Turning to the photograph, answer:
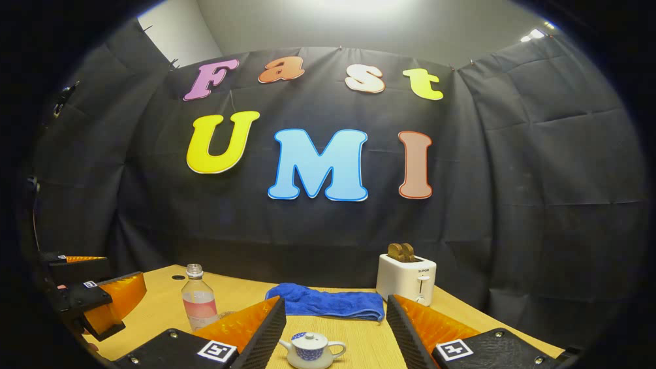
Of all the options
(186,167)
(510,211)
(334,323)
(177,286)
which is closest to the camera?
(334,323)

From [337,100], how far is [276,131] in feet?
0.996

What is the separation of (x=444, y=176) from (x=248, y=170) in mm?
779

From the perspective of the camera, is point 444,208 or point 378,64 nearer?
point 444,208

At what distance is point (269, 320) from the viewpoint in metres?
0.095

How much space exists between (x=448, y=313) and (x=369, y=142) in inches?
28.20

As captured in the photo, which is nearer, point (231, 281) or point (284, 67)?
point (231, 281)

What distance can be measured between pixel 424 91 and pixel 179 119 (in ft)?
4.029

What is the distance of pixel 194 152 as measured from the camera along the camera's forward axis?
75.6cm

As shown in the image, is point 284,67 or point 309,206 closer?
point 309,206

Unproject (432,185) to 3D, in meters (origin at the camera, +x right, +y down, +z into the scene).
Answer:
(0.412, -0.007, 0.752)

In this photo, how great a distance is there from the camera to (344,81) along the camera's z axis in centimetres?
88.2

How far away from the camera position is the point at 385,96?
857mm

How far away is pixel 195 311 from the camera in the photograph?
21.8 cm

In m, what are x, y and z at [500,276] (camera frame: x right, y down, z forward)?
(0.669, 0.375, 0.516)

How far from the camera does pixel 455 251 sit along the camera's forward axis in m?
0.669

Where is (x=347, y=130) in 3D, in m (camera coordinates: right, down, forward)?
(0.075, -0.245, 0.796)

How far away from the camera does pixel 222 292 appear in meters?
0.524

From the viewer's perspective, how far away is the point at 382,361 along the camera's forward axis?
0.755 feet

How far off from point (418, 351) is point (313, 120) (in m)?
0.854

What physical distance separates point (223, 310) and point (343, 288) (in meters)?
0.434

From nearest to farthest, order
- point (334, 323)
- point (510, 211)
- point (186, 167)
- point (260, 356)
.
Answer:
point (260, 356) → point (334, 323) → point (510, 211) → point (186, 167)

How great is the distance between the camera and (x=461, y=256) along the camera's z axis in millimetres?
655
